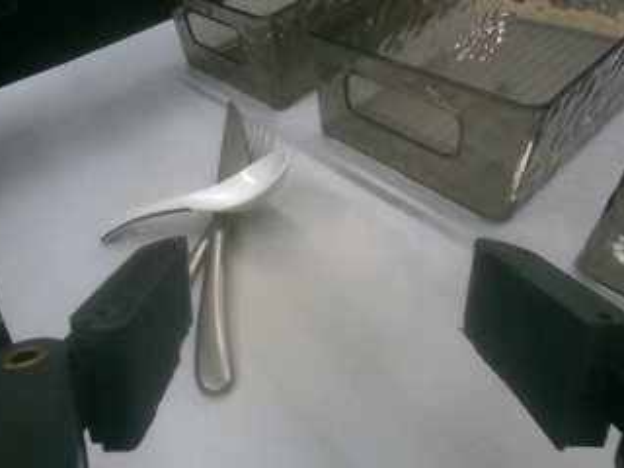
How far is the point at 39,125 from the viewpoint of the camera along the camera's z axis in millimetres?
374

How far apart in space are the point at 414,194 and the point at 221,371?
0.158m

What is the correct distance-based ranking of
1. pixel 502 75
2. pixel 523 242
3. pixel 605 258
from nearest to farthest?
pixel 605 258 → pixel 523 242 → pixel 502 75

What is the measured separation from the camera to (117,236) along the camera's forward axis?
27.1 centimetres

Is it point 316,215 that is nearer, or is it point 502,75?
point 316,215

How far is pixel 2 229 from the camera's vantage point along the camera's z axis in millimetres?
286

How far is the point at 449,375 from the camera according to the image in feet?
0.628

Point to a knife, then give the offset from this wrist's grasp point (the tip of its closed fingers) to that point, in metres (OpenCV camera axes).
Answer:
(213,314), offset (-0.054, 0.036, 0.106)

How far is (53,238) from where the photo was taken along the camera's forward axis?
274mm

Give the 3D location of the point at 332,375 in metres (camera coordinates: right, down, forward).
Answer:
(0.009, 0.065, 0.196)

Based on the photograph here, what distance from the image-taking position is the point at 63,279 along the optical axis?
0.250 metres

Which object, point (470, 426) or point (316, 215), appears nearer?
point (470, 426)

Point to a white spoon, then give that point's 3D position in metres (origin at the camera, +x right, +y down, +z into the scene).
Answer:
(211,201), at (-0.059, -0.019, 0.246)

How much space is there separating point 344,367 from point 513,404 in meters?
0.072

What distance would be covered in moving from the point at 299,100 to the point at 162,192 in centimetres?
14.2

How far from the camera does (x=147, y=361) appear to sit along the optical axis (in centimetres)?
7.2

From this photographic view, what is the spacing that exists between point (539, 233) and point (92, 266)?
26.3 cm

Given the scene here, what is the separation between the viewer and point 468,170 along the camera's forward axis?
0.237 metres

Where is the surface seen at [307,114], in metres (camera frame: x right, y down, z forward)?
(-0.004, -0.097, 0.344)
